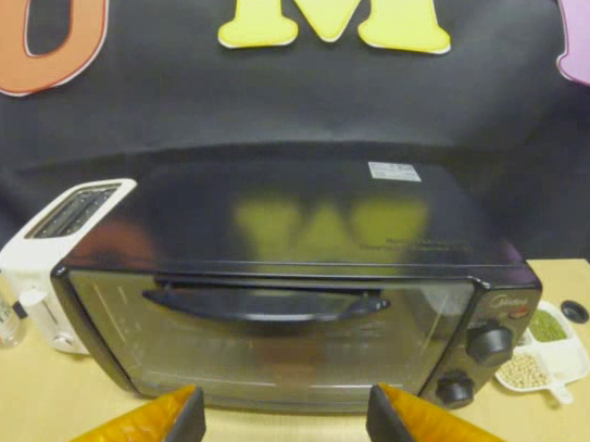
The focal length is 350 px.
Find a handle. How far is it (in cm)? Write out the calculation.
Location: (230, 304)
Edge pixels: (154, 302), (379, 310)
Span in the image = sqrt((379 - 154)^2 + (310 - 302)^2) = 225 px
Real span: about 13.6 cm
Depth = focal length * real span / span in the image = 350 * 13.6 / 225 = 21.2 cm
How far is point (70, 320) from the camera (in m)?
0.243
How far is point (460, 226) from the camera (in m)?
0.243
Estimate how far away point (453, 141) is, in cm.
50.2
